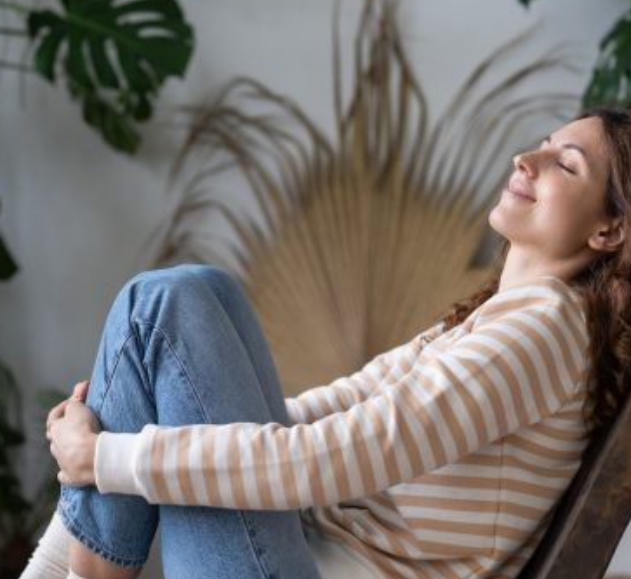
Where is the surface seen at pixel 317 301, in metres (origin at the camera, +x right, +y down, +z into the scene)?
(0.00, 0.03, 3.37)

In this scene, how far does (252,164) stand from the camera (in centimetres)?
347

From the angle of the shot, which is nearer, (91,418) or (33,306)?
(91,418)

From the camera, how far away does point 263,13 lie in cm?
349

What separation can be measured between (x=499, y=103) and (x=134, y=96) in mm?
916

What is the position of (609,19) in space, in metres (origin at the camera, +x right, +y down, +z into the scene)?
(0.74, -0.68, 3.42)

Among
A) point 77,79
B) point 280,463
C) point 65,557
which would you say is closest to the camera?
point 280,463

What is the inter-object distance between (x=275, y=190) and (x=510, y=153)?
1.97ft

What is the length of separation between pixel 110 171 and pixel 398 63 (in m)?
0.79

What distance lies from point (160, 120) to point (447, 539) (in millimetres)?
2339

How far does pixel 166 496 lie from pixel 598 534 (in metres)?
0.40

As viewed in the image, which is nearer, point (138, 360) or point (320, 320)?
point (138, 360)

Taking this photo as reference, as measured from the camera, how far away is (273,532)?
1.29m

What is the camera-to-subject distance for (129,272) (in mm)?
3513

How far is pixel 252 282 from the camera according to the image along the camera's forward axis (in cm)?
342

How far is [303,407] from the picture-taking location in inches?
66.0

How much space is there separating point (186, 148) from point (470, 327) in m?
2.14

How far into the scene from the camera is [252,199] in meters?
3.49

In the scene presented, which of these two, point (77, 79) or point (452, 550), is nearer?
point (452, 550)

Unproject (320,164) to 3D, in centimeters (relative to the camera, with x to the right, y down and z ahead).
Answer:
(1, -32, 343)

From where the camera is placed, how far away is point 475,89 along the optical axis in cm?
343

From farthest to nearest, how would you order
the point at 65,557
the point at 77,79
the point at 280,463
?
1. the point at 77,79
2. the point at 65,557
3. the point at 280,463

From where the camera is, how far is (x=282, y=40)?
11.5ft
